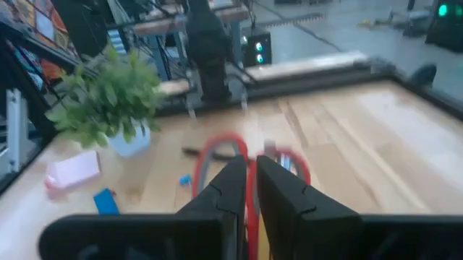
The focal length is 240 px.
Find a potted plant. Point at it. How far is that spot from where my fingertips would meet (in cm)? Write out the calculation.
Where the fingertips would meet: at (253, 169), depth ≈ 10.9 cm
Potted plant: at (105, 116), depth ≈ 34.3 cm
Ahead = object depth − fingertip depth = 34.3 − 10.9 = 23.4 cm
Right of the fingertips ≈ -19.3 cm
Down from the fingertips ≈ -3.7 cm
Total distance = √(ahead² + right² + down²) = √(23.4² + (-19.3)² + (-3.7)²) = 30.6 cm
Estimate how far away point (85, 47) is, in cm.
348.8
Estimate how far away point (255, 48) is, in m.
2.421
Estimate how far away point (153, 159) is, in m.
0.387
